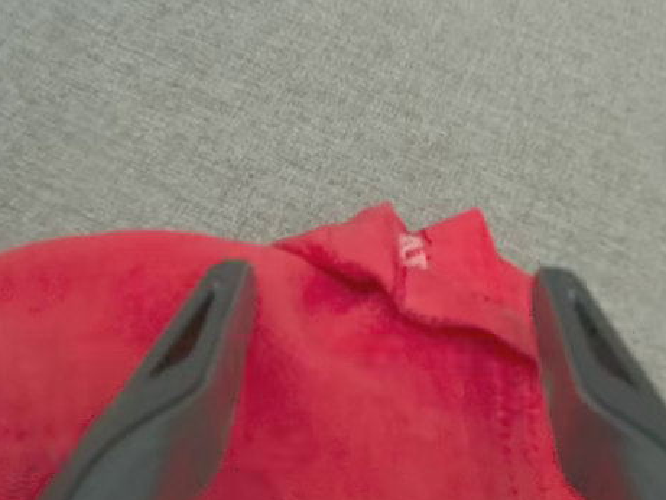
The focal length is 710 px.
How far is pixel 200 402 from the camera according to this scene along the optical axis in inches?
3.31

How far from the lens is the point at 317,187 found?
0.492 feet

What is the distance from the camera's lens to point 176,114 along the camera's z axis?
157 mm

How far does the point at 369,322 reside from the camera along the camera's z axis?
4.79 inches

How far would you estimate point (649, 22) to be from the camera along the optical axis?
0.191m

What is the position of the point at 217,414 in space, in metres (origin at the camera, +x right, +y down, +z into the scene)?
(-0.014, 0.020, 0.089)

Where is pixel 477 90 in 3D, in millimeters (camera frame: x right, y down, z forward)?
(35, -39, 168)

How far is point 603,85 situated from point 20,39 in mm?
138

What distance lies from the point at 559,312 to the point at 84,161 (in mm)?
101

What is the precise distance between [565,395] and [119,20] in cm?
13.4

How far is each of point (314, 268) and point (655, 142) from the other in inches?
3.77

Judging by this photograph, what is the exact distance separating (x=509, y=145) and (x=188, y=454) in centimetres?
10.8

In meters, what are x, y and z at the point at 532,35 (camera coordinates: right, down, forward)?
(0.052, -0.056, 0.181)

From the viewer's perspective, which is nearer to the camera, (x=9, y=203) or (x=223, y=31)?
(x=9, y=203)

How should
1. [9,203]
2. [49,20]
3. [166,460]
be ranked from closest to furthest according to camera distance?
[166,460]
[9,203]
[49,20]

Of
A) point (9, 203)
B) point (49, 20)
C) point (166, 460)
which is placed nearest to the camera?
point (166, 460)

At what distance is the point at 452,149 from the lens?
0.158m

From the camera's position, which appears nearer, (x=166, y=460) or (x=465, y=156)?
(x=166, y=460)

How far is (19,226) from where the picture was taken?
14.1cm

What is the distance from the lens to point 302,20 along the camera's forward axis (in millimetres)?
174

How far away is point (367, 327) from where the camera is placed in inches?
4.79

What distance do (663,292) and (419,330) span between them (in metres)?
0.060
